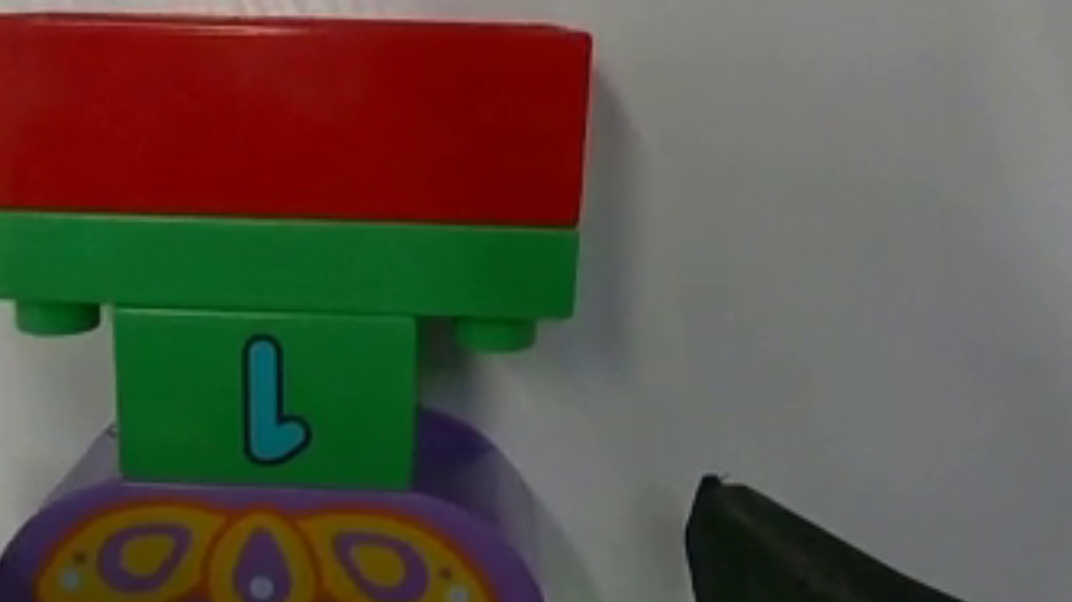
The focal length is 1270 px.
What is the longest dimension of the green brick located at (214, 410), in cm? Leave out the unit.
=> 3.1
